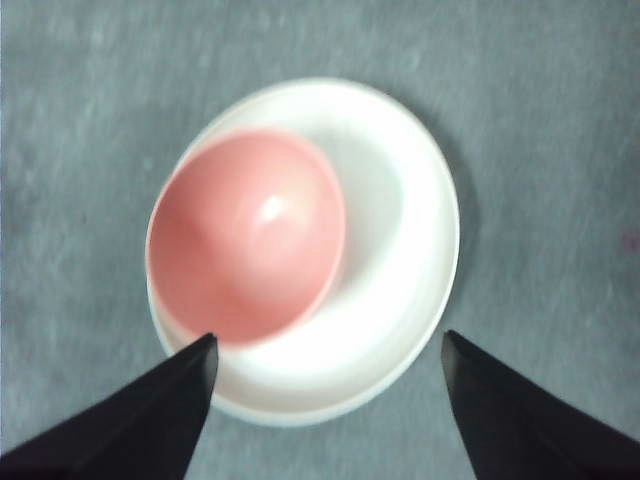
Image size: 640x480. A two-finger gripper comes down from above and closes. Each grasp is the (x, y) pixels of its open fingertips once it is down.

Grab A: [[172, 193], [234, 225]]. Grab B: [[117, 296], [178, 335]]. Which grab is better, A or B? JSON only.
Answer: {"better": "A", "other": "finger_hits_object"}

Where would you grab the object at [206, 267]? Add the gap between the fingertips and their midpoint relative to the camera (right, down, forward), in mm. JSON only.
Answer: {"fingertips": [[201, 360], [269, 237]], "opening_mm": 84, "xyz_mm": [-56, 36, 275]}

